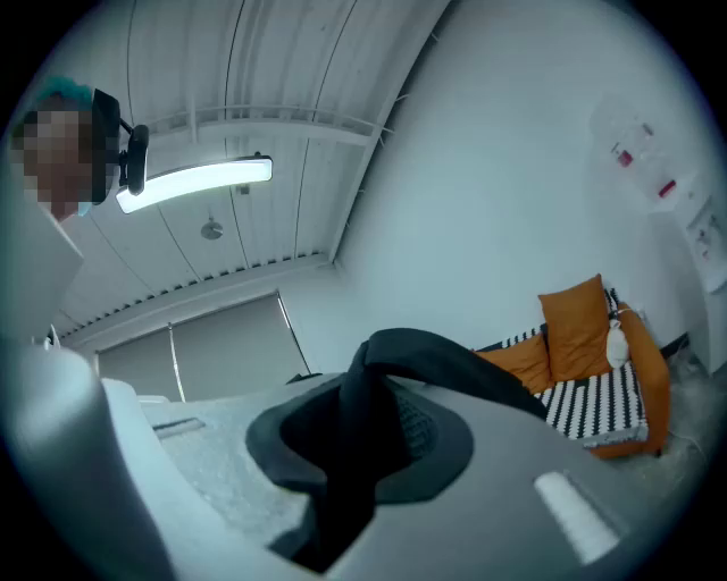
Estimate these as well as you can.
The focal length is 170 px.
Prompt: Camera-to-surface at (x=230, y=235) range? Tell me briefly.
Response: Estimated at 1.82 metres.

Prompt: Distance from camera to the surface at (x=378, y=228) minus distance to the surface at (x=492, y=260): what is it? Tell me briefly.
Response: 0.97 metres.

Prompt: Estimate, in the real 3D scene, the distance from the surface at (x=492, y=260) to the surface at (x=378, y=228). Answer in a sentence.
Response: They're about 1.38 metres apart.

Prompt: how far away is the surface at (x=322, y=244) from the camera in this shot
Tell me briefly.
Response: Somewhere near 2.97 metres.

Prompt: What's the straight distance from the surface at (x=322, y=244) over to the surface at (x=209, y=331)? Answer in a sentence.
Response: I get 2.36 metres.

